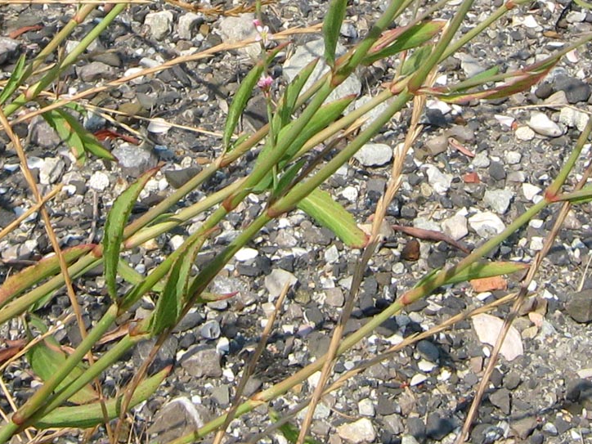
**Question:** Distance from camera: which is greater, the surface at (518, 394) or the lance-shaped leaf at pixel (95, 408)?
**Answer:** The surface at (518, 394).

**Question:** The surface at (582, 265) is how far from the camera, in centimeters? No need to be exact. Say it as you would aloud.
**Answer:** Sixty-six centimetres.

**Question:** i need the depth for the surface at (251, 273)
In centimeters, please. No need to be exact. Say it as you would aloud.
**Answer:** Sixty-five centimetres.

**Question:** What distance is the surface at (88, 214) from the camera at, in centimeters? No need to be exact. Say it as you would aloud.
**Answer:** Sixty-eight centimetres.

